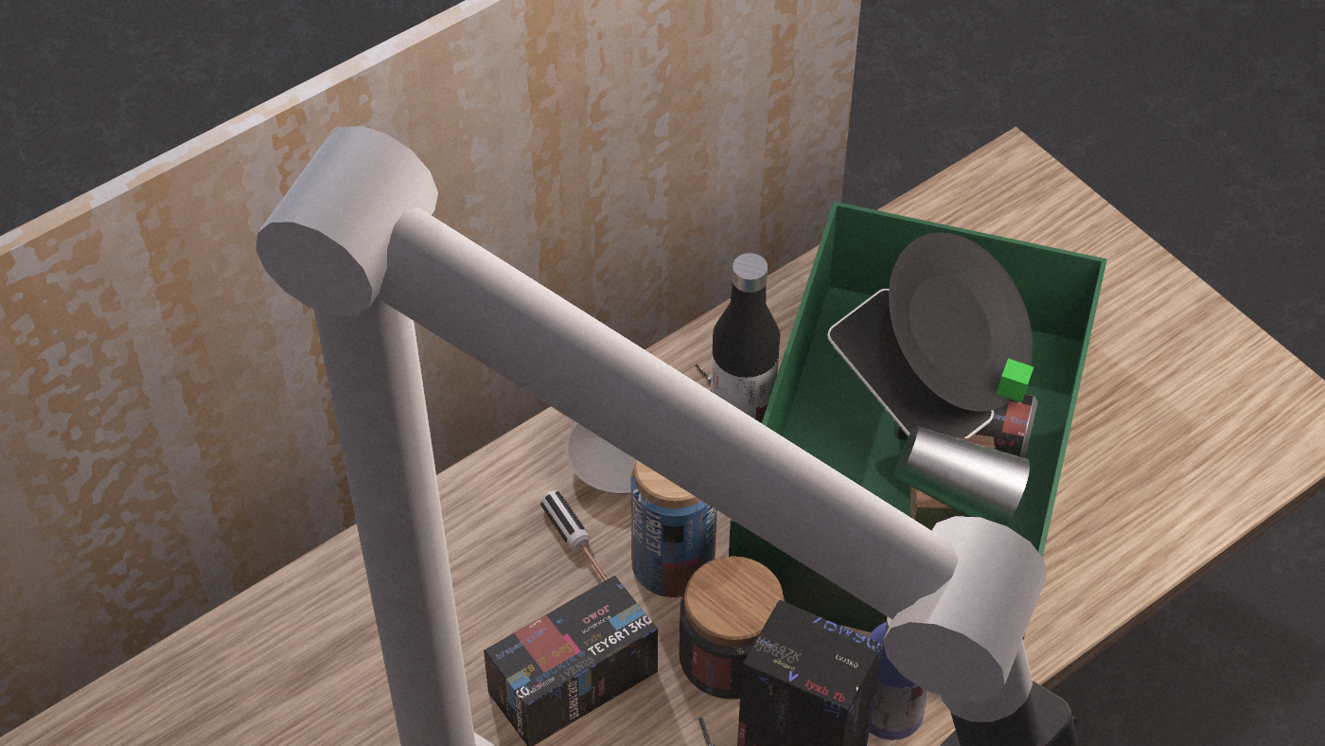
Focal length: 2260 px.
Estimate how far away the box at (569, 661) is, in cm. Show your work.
Real span ≈ 14.8 cm
Edges: (496, 705), (647, 615)
Apparent span = sqrt((647 - 496)^2 + (705 - 615)^2) = 176 px
Depth = focal length * real span / apparent span = 2260 * 14.8 / 176 = 190.0 cm
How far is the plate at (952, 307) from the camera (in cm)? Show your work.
Real span ≈ 16.9 cm
Edges: (918, 238), (1002, 405)
Apparent span = sqrt((1002 - 918)^2 + (405 - 238)^2) = 187 px
Depth = focal length * real span / apparent span = 2260 * 16.9 / 187 = 204.2 cm
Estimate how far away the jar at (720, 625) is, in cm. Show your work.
Real span ≈ 11.9 cm
Edges: (693, 684), (751, 559)
Apparent span = sqrt((751 - 693)^2 + (684 - 559)^2) = 138 px
Depth = focal length * real span / apparent span = 2260 * 11.9 / 138 = 194.9 cm
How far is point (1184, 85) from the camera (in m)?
3.41
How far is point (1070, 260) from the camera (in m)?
2.10
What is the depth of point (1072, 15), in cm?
350.4
